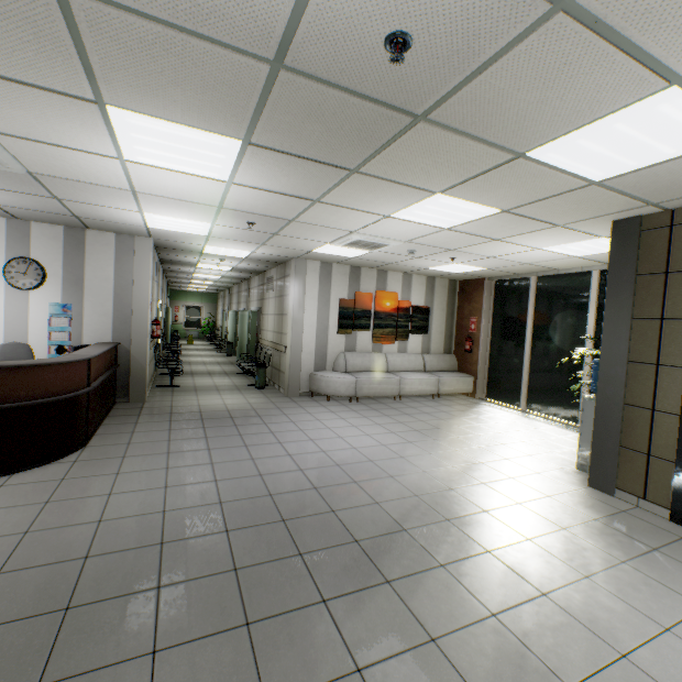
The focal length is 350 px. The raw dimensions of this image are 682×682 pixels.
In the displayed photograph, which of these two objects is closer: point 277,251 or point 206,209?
point 206,209

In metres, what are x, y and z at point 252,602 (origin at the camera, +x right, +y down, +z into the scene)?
(-0.58, 1.70, 2.33)

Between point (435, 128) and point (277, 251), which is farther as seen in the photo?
point (277, 251)

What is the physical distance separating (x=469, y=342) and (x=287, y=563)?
27.0ft

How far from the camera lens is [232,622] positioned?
2168mm

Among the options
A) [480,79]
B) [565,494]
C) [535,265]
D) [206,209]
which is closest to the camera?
[480,79]

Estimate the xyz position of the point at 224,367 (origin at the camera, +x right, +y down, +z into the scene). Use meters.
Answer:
(-4.06, 0.93, 12.36)

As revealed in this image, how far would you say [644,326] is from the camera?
13.0 ft

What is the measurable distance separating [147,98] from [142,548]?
3.30 m

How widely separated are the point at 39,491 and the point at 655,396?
6.51 m

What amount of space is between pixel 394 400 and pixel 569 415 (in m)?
3.75

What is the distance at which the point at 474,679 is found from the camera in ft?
6.25

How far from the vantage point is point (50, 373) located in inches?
160

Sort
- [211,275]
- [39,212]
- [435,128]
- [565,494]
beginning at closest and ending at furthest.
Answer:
[435,128] < [565,494] < [39,212] < [211,275]

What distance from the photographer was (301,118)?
97.9 inches

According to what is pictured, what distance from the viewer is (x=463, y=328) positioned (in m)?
10.1

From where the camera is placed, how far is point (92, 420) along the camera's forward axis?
5.13 meters

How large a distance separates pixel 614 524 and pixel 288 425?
4532mm

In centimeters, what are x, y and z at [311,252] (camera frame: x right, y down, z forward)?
(-62, -189, 744)

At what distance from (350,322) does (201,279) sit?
9087 millimetres

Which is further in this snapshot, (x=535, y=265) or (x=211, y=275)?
(x=211, y=275)

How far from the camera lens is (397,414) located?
7.42 m

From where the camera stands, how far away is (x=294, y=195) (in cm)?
405
